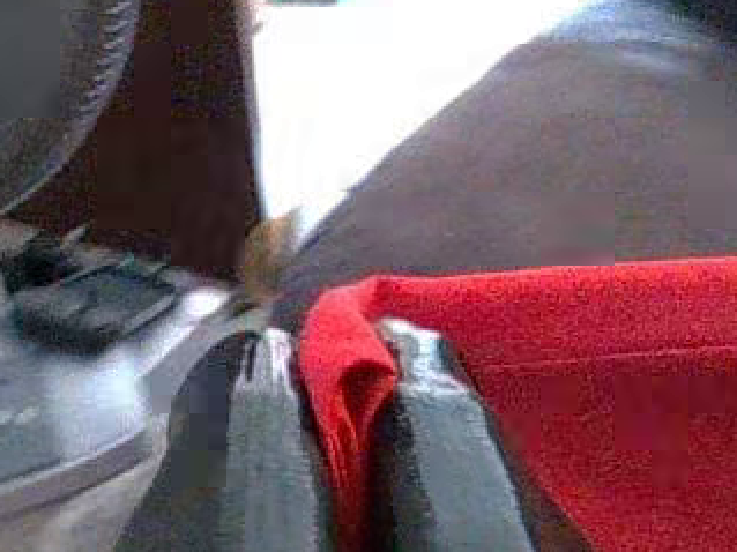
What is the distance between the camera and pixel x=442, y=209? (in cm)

52.5 cm

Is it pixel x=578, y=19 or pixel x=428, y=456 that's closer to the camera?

Pixel x=428, y=456

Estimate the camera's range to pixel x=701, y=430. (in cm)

10.6 cm

